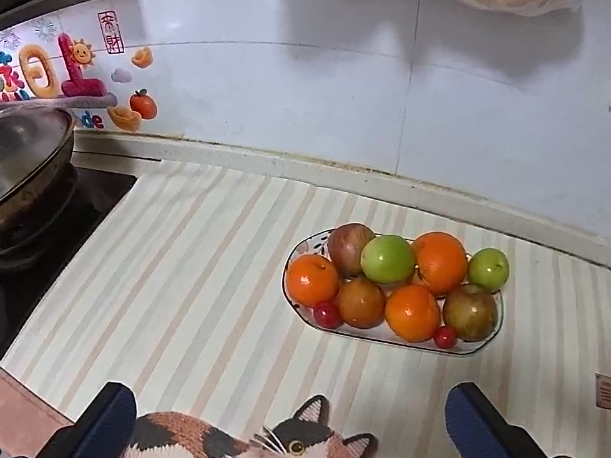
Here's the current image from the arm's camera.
the large orange at 412,311 ↔ the brown round fruit at 360,302 distance (centimetres)	6
the brown round fruit at 360,302 width (real) (centimetres)	5
viewer distance to the brown round fruit at 360,302 (centimetres)	40
the large orange at 412,311 depth (from camera) (centimetres)	39
